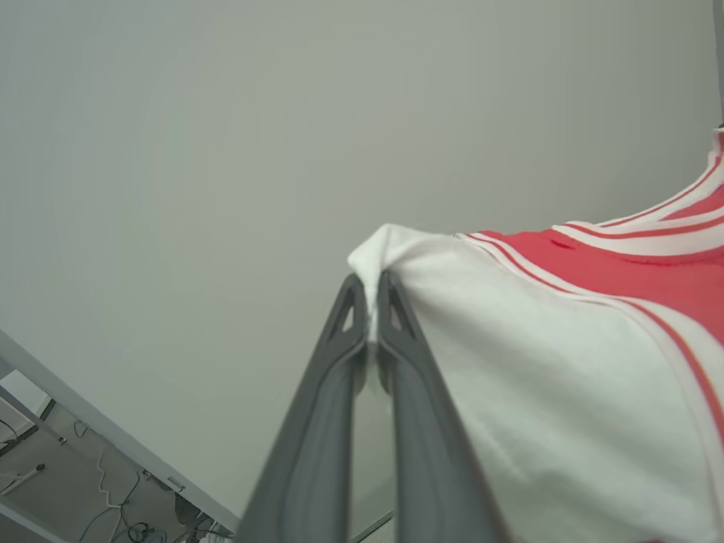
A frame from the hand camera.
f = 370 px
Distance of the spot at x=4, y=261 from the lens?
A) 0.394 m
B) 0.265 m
A
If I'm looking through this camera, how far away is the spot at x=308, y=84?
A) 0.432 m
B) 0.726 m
A
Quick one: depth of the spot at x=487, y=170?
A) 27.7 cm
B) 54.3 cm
B
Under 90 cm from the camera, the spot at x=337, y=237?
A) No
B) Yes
B
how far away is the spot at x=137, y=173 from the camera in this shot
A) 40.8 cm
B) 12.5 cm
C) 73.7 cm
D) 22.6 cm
A
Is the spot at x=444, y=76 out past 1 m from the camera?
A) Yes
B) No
B
